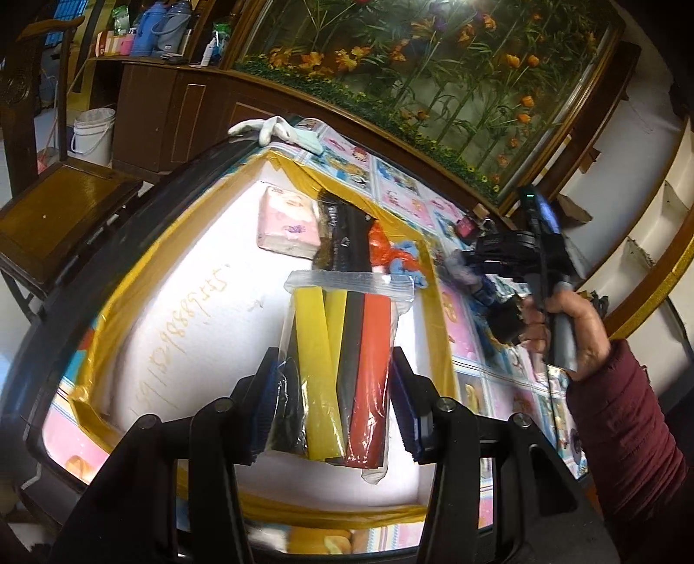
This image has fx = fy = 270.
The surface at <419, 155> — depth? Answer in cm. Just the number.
121.8

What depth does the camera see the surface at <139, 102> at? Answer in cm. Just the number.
87.1

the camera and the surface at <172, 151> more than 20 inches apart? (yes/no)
Yes.

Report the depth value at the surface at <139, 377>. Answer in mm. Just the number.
117

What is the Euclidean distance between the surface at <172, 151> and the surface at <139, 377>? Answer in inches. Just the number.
60.0

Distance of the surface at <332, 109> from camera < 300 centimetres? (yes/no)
Yes.

